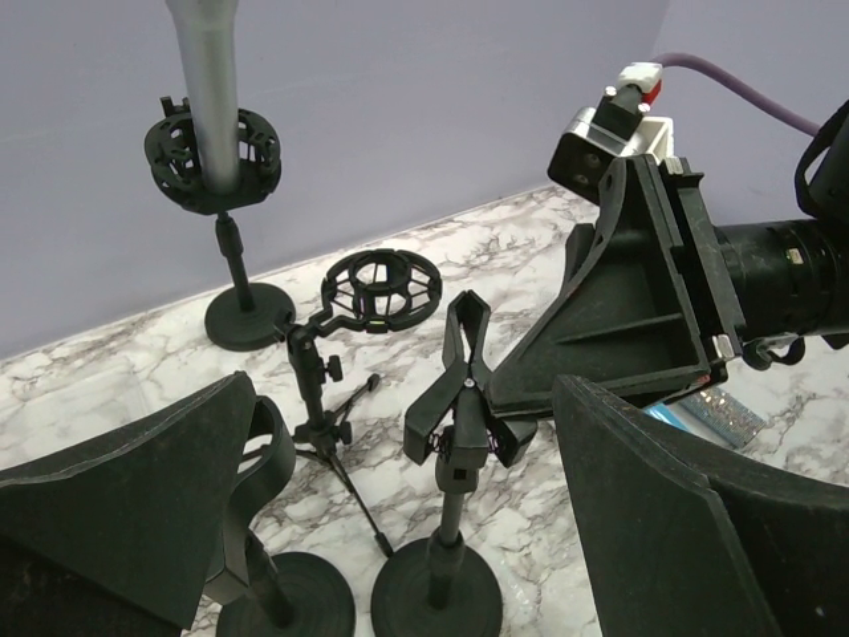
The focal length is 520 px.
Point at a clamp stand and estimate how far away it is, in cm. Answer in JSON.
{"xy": [438, 587], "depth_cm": 38.8}
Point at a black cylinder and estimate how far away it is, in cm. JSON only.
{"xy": [788, 266], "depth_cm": 22.0}
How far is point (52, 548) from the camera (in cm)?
6.8
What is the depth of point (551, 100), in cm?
79.5
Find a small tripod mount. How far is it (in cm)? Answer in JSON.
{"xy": [373, 292], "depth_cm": 40.7}
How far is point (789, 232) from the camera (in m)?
0.228
